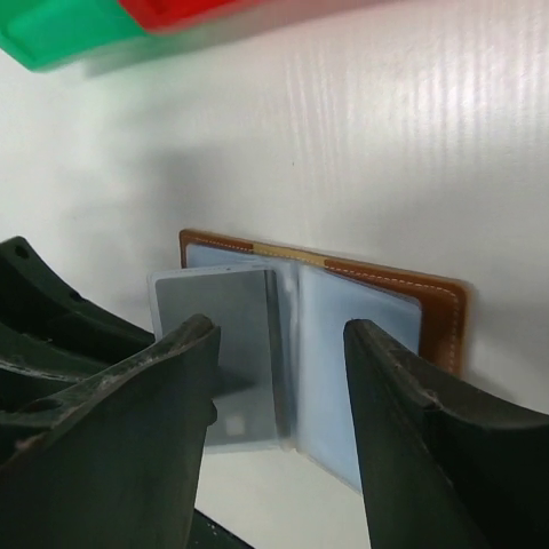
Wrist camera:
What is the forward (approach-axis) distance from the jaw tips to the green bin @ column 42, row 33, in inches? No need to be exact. 6 in
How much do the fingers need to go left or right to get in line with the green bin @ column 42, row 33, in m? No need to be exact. 0.12 m to the left
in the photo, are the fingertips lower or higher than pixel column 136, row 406 higher
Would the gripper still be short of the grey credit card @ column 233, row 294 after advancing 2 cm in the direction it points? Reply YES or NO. YES
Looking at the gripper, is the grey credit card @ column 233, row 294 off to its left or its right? left
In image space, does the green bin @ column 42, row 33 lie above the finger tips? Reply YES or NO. YES
